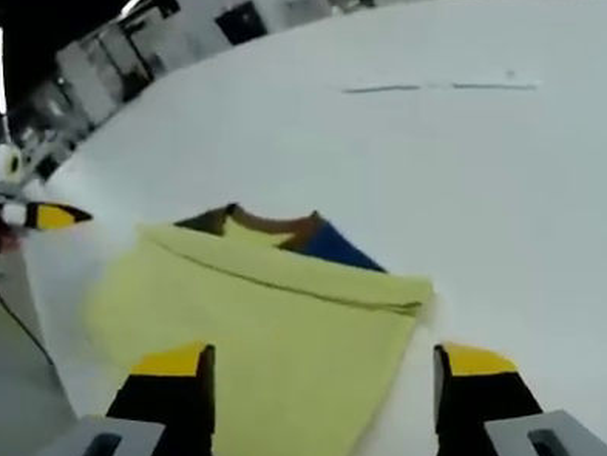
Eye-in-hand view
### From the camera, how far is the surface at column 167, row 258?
about 0.365 metres

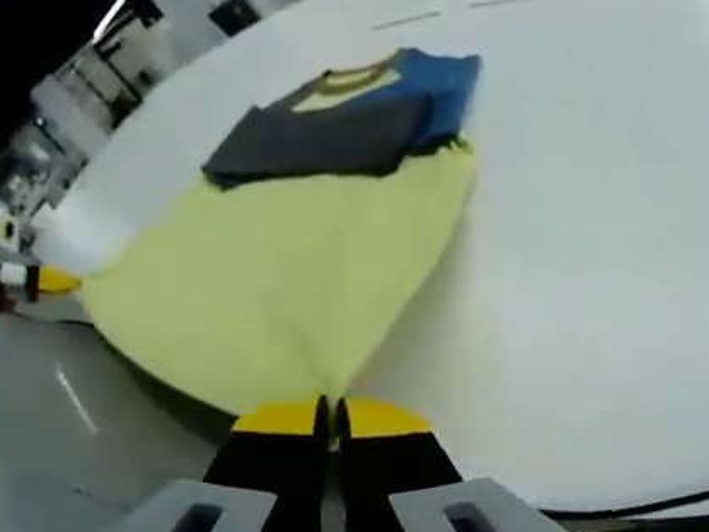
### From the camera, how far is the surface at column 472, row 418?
about 0.159 metres

